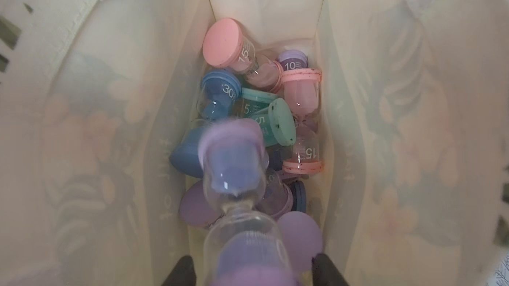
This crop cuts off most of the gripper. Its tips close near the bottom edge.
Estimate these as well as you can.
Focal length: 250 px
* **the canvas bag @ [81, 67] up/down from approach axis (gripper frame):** 2.5 inches up.
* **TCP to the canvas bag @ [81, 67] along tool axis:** 1.7 inches.
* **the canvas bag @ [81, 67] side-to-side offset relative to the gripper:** 2.9 inches to the left.
